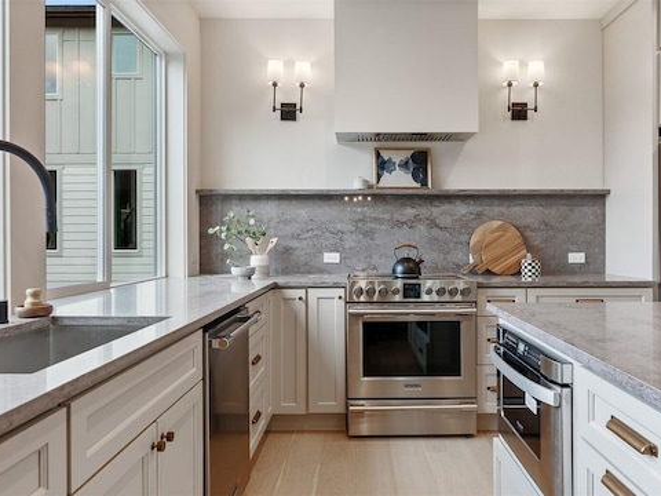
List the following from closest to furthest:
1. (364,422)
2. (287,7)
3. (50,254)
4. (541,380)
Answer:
1. (541,380)
2. (50,254)
3. (364,422)
4. (287,7)

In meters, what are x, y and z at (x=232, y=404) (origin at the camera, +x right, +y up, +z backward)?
(-0.41, -0.65, -1.95)

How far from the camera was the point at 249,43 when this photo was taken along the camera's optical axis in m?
3.48

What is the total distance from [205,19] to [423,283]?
254 centimetres

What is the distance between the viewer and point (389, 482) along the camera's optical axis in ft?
7.41

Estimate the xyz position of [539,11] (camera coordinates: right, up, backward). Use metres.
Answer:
(1.54, 1.74, -3.24)

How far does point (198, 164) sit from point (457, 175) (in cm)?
195

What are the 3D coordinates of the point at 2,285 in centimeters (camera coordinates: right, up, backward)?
(-112, -13, -167)

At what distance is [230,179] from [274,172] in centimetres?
33

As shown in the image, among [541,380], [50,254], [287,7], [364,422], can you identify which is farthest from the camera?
[287,7]

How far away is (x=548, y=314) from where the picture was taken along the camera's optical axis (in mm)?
1481

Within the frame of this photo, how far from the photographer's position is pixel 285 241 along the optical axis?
3.50m

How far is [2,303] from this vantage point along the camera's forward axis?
1.47 meters

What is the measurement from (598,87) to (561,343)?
3037mm

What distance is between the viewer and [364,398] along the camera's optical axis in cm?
280

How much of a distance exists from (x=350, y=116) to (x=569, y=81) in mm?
1774

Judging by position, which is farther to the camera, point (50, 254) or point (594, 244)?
point (594, 244)

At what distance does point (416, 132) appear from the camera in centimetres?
302

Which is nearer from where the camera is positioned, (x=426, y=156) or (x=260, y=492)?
(x=260, y=492)

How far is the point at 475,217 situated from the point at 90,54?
2638 mm

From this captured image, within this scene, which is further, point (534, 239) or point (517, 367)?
point (534, 239)

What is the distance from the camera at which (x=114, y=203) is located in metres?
2.67

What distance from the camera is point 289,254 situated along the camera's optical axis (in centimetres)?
350
